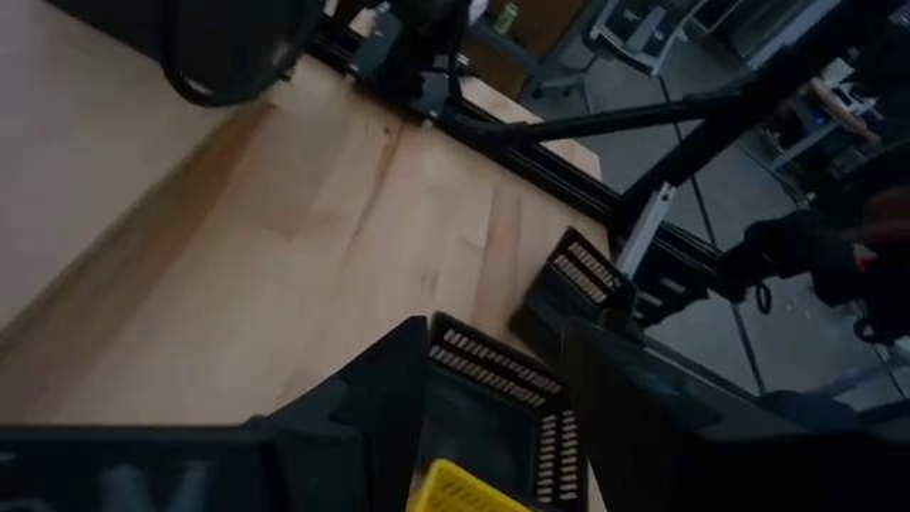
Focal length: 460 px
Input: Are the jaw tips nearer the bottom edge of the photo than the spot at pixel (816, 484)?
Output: No
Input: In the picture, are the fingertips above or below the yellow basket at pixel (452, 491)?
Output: Above
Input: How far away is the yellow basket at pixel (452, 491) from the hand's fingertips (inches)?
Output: Around 9.5 inches
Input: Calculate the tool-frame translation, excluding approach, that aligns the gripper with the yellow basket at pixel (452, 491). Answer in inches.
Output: Left 0.6 inches, down 7.7 inches
